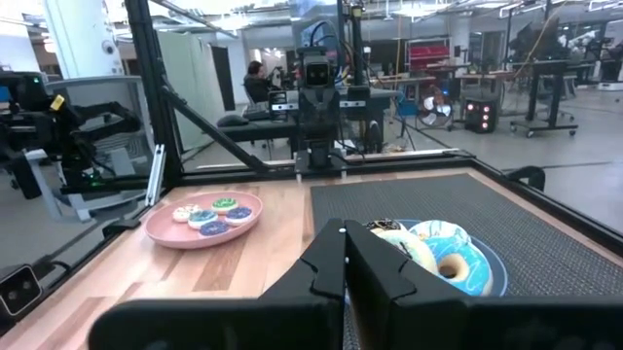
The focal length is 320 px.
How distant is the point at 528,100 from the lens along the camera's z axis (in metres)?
3.860

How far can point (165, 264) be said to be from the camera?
0.449 m

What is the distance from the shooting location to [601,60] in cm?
363.3

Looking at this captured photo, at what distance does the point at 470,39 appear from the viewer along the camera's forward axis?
12.618 ft

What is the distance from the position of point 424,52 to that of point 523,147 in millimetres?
1511

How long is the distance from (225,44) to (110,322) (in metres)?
4.398

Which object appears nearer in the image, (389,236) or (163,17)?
(389,236)

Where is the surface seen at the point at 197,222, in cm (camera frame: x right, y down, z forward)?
(-19.2, 7.5, 52.7)

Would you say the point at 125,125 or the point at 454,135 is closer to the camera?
the point at 125,125

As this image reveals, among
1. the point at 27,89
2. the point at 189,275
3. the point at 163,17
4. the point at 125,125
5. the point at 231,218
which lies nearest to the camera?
the point at 189,275

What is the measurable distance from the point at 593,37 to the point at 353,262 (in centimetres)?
504.0

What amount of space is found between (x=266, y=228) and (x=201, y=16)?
3999mm

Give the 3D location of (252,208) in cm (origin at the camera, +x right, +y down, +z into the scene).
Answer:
(-10.8, 5.7, 57.3)

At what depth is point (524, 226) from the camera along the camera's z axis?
47.9cm

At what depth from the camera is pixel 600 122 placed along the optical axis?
3815 millimetres

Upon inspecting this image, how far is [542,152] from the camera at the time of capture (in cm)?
310.8

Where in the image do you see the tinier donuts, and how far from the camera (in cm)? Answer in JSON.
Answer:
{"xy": [210, 216], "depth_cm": 54.2}

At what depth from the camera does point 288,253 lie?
0.457 metres
